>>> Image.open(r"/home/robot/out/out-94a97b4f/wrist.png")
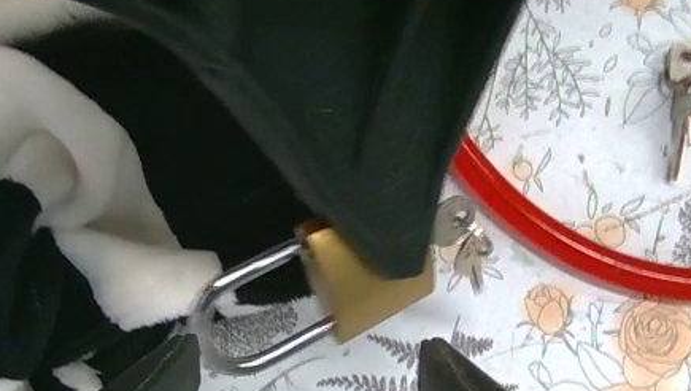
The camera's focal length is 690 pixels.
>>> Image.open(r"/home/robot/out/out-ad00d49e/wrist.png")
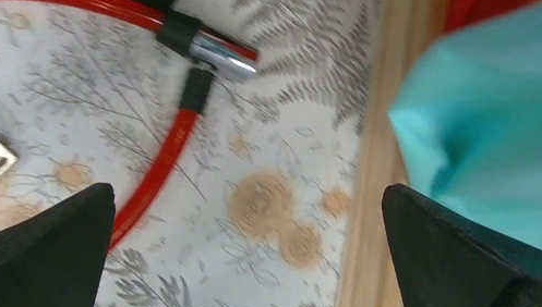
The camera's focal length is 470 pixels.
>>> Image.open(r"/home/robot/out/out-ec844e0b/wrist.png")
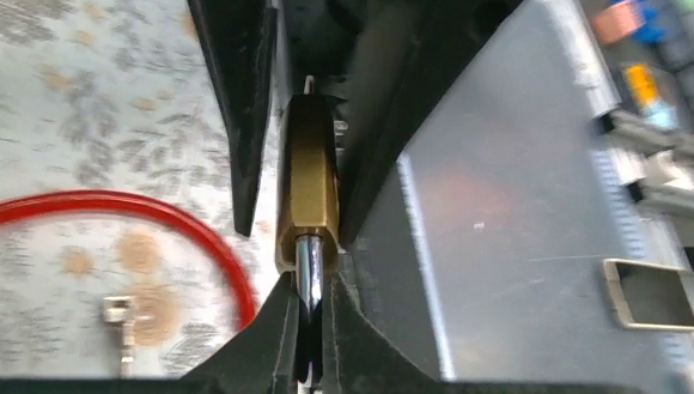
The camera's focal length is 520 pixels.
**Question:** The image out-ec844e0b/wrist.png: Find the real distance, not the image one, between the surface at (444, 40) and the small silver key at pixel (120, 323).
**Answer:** Best guess: 276 millimeters.

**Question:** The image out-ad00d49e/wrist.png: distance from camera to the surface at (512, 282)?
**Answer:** It's about 79 millimeters away.

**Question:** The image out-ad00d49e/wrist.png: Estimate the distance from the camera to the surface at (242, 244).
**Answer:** That's 308 millimeters.

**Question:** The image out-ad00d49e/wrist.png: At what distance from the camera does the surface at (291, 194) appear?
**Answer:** It's 319 millimeters away.

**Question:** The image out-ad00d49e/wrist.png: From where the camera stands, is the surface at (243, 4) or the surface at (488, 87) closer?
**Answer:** Closer: the surface at (488, 87)

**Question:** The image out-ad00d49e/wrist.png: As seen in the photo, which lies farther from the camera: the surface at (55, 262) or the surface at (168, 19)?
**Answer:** The surface at (168, 19) is more distant.

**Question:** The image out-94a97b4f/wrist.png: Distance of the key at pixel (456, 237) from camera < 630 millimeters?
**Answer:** yes

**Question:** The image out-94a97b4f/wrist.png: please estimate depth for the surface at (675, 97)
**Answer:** The camera is 277 millimeters from the surface at (675, 97).

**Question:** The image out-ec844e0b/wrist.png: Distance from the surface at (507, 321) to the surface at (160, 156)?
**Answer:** My estimate is 342 millimeters.

